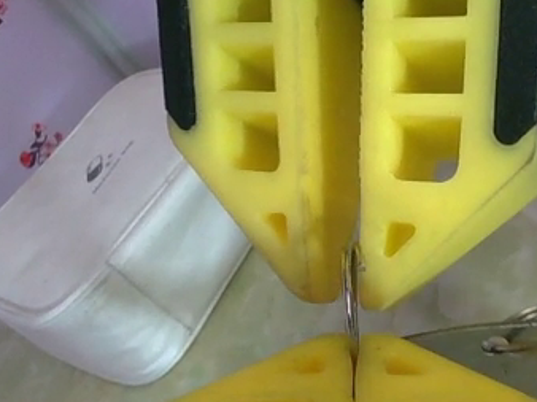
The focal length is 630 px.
Left/right offset of the rounded white plastic box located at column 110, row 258 with respect to the end effector? Around 15.7 cm to the left.
How far forward of the tool tip is the rounded white plastic box, along the tool axis? Around 23.5 cm forward.
